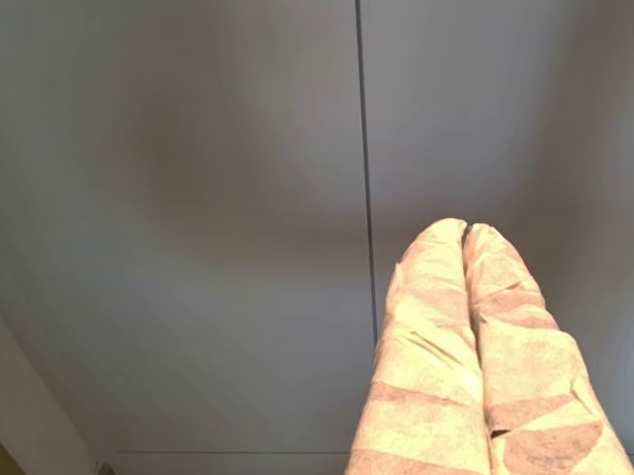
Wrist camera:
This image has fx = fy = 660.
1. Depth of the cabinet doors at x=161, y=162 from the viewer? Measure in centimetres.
75.9 centimetres
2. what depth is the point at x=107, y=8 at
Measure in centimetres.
64.5 centimetres
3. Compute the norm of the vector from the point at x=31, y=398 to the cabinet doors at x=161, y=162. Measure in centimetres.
50.0 centimetres
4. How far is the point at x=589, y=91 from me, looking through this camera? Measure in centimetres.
64.5 centimetres
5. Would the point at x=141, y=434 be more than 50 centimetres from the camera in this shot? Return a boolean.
true
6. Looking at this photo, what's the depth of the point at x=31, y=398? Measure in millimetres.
1039 millimetres
